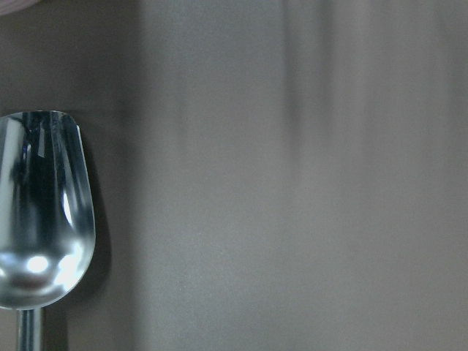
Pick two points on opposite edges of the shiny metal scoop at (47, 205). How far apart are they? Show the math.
True size ≈ 14.9 cm
Opposite edges: (47, 111), (47, 305)
Apparent size = 305 - 111 = 194 px
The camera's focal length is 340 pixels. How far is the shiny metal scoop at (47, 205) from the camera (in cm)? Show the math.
Depth = focal length × true size / apparent size = 340 × 14.9 / 194 = 26.1 cm
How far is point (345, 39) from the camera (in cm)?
28.5
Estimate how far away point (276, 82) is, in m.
0.284
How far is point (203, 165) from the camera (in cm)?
28.6
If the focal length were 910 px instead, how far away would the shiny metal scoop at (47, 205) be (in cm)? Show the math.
Depth = focal length × true size / apparent size = 910 × 14.9 / 194 = 69.9 cm
